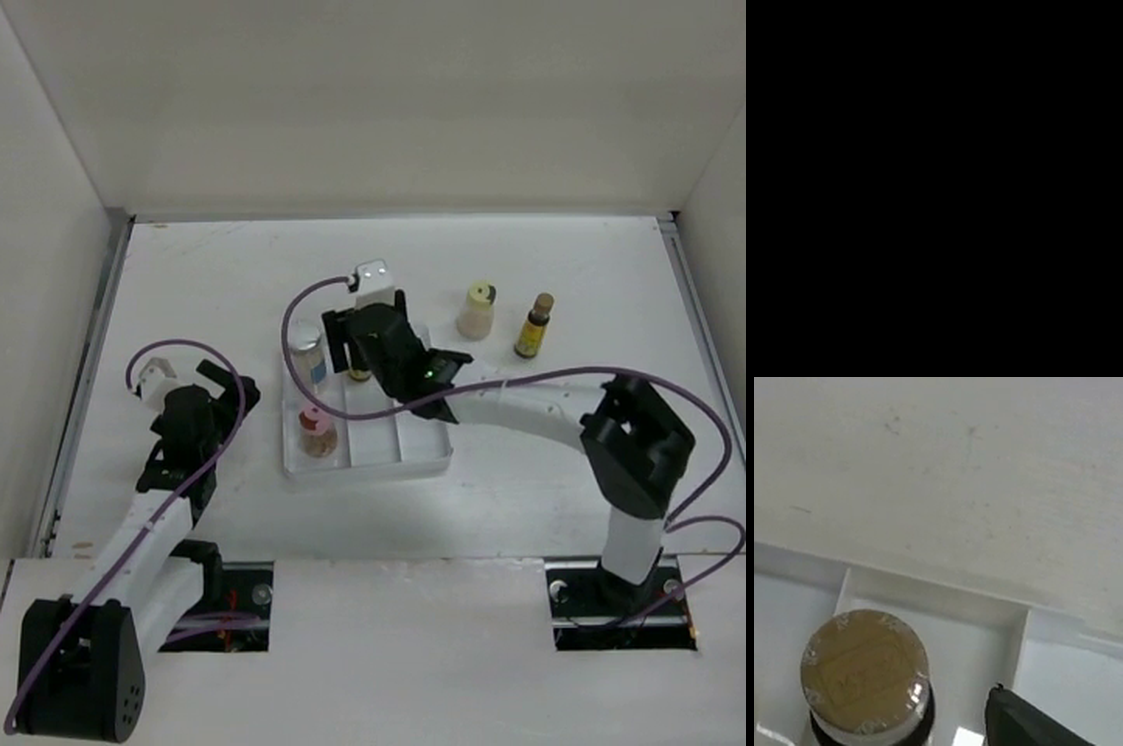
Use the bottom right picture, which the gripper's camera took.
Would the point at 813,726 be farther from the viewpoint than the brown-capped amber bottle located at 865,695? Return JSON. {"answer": true}
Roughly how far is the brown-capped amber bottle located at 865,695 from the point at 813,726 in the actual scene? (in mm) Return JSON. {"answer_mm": 50}
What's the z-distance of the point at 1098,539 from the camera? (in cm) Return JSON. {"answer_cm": 31.8}
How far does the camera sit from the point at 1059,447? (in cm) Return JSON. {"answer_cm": 33.7}
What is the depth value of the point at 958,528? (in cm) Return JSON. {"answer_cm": 31.5}
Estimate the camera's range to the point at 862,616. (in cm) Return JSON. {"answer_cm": 13.4}
